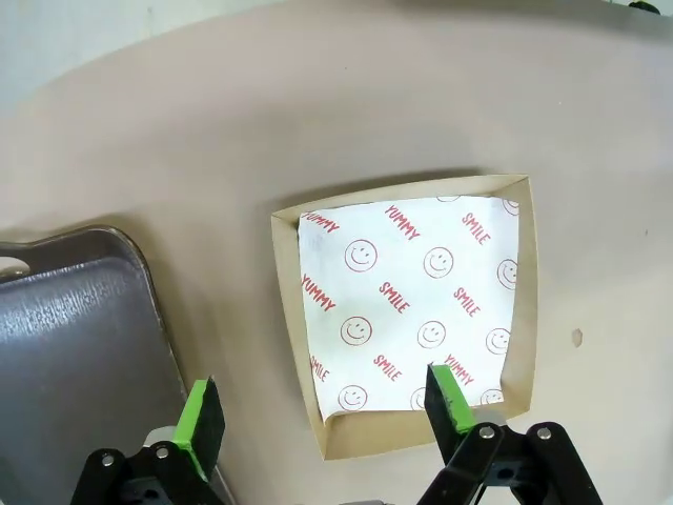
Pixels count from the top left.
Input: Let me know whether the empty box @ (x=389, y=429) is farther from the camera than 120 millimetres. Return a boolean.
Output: True
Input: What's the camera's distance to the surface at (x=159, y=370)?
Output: 208 millimetres
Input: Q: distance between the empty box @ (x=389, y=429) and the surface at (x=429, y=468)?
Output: 66 millimetres
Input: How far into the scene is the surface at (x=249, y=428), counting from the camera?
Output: 227 millimetres
